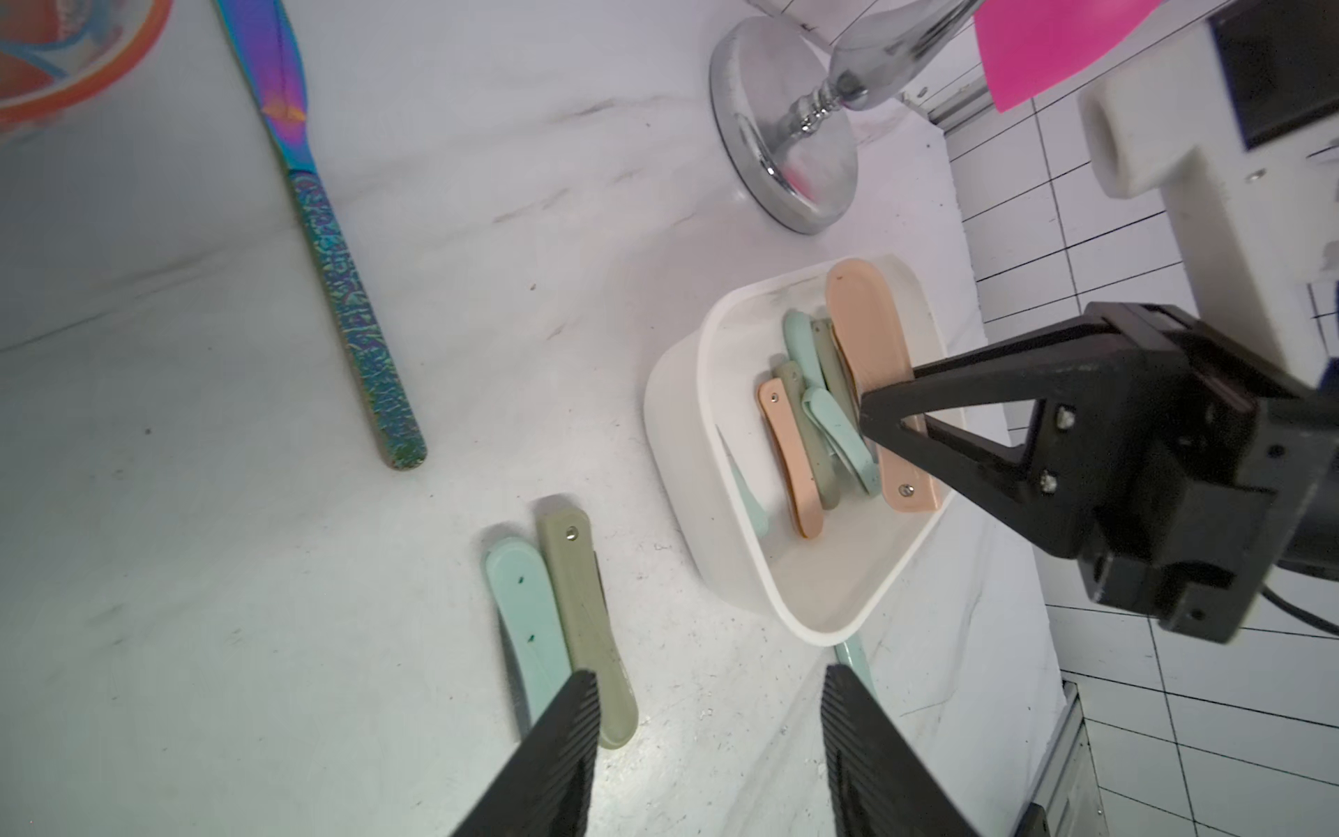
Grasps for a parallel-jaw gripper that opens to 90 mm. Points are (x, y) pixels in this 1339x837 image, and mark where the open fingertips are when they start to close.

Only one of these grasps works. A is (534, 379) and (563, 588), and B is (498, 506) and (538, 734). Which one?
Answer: B

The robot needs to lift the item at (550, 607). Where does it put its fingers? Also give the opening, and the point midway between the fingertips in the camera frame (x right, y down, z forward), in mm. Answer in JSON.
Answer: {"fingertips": [[490, 684], [628, 611]], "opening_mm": 64, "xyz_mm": [-54, 89, 201]}

